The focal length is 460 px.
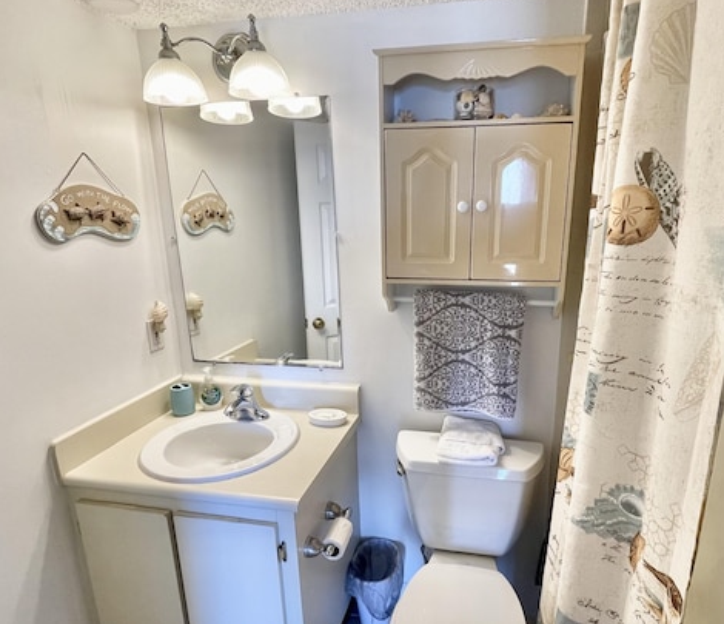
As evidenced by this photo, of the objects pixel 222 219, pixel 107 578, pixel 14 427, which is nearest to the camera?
pixel 14 427

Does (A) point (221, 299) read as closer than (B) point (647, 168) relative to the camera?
No

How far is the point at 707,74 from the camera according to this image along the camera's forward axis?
0.71 m

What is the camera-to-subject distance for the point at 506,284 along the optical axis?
1420 millimetres

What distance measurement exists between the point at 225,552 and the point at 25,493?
55cm

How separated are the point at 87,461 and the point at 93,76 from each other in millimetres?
1148

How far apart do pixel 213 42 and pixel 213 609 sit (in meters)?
1.74

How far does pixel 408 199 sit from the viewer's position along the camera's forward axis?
1413mm

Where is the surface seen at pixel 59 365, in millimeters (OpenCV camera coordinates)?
(-850, 153, 1245)

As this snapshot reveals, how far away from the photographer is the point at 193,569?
49.2 inches

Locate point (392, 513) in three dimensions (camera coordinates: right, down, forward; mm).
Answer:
(111, 779, 1751)

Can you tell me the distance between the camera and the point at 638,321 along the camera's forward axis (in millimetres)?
873

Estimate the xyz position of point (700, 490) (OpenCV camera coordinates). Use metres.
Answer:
(0.45, 0.24, 0.63)

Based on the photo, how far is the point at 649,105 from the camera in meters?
0.85

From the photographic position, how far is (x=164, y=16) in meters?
1.42

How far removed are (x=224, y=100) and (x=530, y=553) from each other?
75.4 inches

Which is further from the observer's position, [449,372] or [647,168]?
[449,372]

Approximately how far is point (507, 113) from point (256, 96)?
29.4 inches

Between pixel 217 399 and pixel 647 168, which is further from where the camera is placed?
pixel 217 399

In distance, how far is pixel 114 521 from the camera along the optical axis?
126 cm

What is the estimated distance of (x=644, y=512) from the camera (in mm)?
873

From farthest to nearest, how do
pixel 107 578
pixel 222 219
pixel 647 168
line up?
1. pixel 222 219
2. pixel 107 578
3. pixel 647 168

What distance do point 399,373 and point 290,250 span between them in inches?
22.9
